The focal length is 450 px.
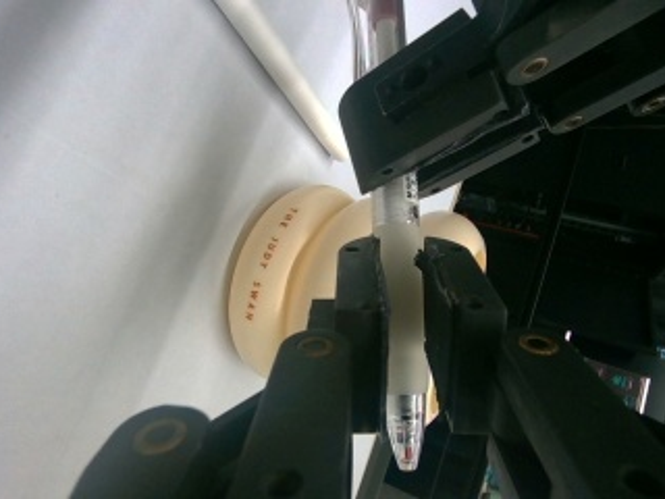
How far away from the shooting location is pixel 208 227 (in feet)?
0.61

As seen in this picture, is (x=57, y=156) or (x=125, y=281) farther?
(x=125, y=281)

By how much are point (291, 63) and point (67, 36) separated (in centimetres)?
8.8

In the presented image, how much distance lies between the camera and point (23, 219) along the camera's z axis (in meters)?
0.13

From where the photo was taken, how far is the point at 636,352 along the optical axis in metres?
2.00

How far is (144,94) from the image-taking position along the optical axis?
0.487 ft

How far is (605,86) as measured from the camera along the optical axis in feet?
0.33

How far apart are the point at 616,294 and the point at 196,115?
2702 mm

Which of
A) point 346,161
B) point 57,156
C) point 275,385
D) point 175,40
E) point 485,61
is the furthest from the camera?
point 346,161

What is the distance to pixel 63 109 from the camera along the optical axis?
0.13 meters

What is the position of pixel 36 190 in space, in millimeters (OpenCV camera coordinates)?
(-81, -16, 128)

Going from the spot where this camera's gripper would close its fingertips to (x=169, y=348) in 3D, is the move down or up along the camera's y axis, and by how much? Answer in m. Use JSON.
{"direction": "down", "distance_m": 0.031}

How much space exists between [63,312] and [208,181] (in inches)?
2.72

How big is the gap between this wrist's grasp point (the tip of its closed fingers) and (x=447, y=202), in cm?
41.0

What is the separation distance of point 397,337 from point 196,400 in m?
0.14

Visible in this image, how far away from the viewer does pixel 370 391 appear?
78 millimetres

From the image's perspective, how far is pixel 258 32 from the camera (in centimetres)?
17.2

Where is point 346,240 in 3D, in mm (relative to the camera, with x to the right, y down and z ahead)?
(6, -4, 184)

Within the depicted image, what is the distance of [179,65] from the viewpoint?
0.516 feet

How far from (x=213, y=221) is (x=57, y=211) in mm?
63

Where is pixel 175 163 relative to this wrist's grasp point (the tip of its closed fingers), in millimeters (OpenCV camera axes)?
(-72, -39, 54)

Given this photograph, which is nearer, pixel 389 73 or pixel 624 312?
pixel 389 73

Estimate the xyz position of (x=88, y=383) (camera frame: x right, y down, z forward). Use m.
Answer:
(-0.082, 0.045, 0.157)

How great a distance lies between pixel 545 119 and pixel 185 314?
0.493 feet

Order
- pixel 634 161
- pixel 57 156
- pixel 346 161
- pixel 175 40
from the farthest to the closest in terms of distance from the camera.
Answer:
pixel 634 161 → pixel 346 161 → pixel 175 40 → pixel 57 156

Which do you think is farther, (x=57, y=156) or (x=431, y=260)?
(x=57, y=156)

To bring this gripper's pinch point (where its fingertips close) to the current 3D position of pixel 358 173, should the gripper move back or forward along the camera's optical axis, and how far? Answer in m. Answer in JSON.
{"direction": "back", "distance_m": 0.018}
